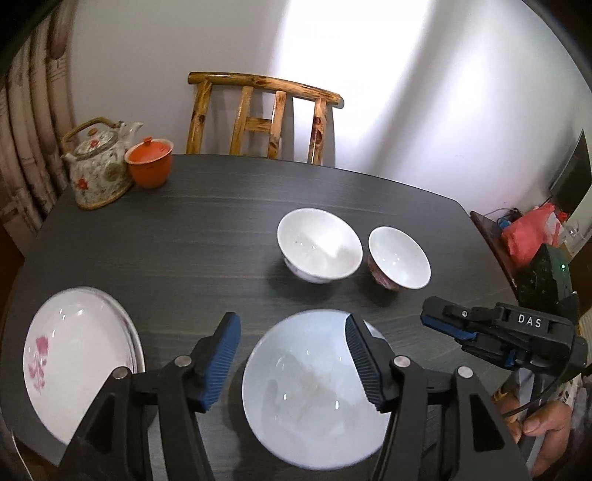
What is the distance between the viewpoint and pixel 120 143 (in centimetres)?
27.1

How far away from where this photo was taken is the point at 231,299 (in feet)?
0.848

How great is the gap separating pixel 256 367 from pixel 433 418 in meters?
0.263

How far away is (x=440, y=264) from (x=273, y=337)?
397 millimetres

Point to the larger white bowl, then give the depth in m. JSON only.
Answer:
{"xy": [320, 246], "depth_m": 0.321}

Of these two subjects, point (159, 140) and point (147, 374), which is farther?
point (159, 140)

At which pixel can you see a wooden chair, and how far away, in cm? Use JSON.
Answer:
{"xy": [259, 125], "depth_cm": 52.3}

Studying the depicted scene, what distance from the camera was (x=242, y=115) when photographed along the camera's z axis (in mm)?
497

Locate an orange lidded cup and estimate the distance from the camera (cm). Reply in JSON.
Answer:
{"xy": [150, 163], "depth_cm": 28.6}

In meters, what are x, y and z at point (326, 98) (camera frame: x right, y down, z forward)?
(0.092, -0.412, 0.492)

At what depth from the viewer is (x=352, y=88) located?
49.6 centimetres

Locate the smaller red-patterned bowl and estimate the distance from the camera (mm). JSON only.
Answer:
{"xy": [400, 257], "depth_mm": 339}

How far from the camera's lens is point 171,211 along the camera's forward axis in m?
0.317

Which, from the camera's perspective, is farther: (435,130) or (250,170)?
(435,130)

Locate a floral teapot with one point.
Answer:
(100,170)

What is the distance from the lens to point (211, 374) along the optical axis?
73 mm

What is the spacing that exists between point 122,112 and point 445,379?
85.5 centimetres

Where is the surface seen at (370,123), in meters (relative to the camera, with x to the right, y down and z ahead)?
(0.241, -0.404, 0.583)

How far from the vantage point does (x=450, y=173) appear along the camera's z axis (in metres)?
0.717

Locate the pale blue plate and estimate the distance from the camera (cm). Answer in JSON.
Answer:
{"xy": [315, 392], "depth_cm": 20.5}

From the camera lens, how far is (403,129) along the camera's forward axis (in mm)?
592

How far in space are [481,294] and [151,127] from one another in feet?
3.296
